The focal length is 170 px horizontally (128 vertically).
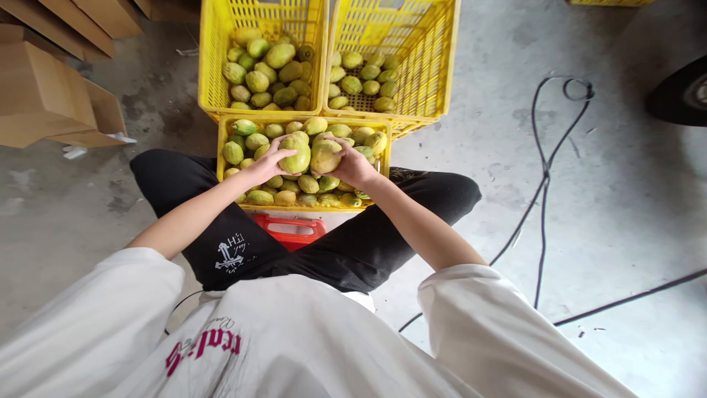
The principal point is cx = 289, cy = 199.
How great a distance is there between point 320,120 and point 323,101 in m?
0.095

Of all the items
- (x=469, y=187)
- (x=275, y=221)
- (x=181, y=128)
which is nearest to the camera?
(x=469, y=187)

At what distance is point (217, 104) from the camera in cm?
55.7

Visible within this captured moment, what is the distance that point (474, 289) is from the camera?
0.627 ft

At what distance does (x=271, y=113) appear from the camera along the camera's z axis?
0.480m

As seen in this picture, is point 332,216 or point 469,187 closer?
point 469,187

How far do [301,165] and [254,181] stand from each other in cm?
10.1

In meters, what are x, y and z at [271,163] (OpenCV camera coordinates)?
(-0.031, -0.081, 0.293)

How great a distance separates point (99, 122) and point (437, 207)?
118.8cm

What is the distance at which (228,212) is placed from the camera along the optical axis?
0.339m

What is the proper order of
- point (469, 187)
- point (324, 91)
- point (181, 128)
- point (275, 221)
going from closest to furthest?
point (469, 187)
point (324, 91)
point (275, 221)
point (181, 128)

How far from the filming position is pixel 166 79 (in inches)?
28.08

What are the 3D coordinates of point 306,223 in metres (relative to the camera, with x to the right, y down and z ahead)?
(0.067, 0.120, 0.655)

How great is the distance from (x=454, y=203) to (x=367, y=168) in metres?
0.153

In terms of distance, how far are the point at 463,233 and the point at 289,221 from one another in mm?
835

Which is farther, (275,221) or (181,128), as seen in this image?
(181,128)

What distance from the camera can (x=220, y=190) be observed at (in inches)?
11.35

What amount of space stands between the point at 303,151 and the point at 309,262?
0.965 feet

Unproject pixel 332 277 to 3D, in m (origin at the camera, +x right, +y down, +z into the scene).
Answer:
(0.081, 0.194, 0.322)

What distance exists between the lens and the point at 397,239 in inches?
12.04

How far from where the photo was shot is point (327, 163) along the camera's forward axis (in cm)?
33.2

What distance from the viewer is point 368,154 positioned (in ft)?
1.495

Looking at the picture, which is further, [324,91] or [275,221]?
[275,221]
